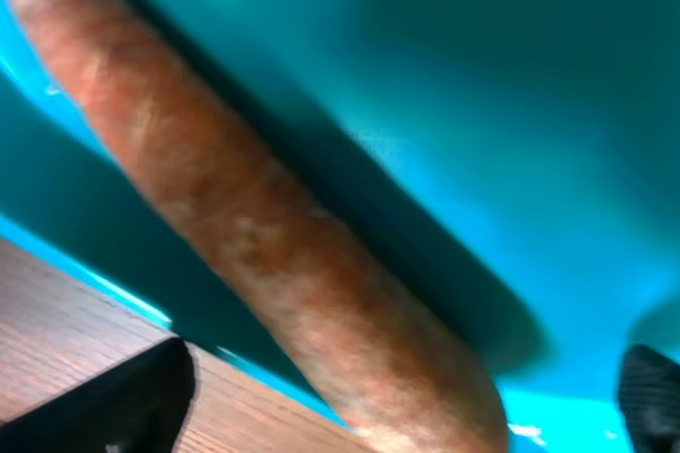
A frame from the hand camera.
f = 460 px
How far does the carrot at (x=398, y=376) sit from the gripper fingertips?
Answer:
18 mm
